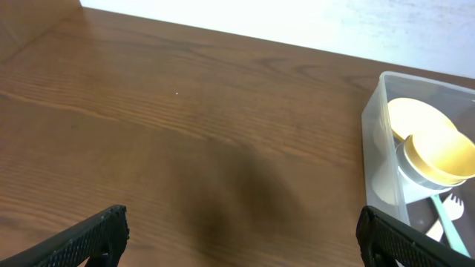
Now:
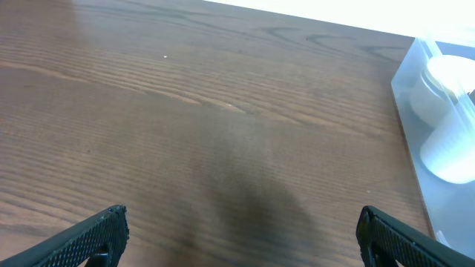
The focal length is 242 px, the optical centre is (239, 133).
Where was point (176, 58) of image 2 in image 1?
[185, 95]
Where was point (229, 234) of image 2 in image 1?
[227, 244]
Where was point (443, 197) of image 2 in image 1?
hidden
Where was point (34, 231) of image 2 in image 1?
hidden
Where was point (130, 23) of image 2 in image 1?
[145, 59]
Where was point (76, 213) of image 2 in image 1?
hidden
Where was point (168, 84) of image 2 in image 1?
[181, 121]
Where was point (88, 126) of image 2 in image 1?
[123, 161]
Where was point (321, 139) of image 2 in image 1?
[298, 169]
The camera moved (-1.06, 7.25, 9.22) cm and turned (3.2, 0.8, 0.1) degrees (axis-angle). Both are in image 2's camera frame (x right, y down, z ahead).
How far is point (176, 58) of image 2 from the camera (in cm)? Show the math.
In image 1: (185, 95)
Lens distortion: small
With the camera's turn undone = (185, 95) rotated by (-3.2, -0.8, -0.1) degrees = (182, 109)
Disparity in y = 109 - 58 = 51 px
Pixels from centre = 109 - 133 = -24 px
Depth = (focal length * move down - pixels from centre * move ahead) / disparity = (242 * 7.25 - (-24) * 9.22) / 51 = (1754.5 - (-221.28)) / 51 = 1975.78 / 51 = 38.7 cm
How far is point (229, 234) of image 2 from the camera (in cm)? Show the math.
In image 1: (227, 244)
Lens distortion: small
With the camera's turn undone = (227, 244) rotated by (-3.2, -0.8, -0.1) degrees = (223, 261)
Disparity in y = 261 - 234 = 27 px
Pixels from centre = 261 - 133 = 128 px
Depth = (focal length * move down - pixels from centre * move ahead) / disparity = (242 * 7.25 - 128 * 9.22) / 27 = (1754.5 - 1180.16) / 27 = 574.34 / 27 = 21.3 cm
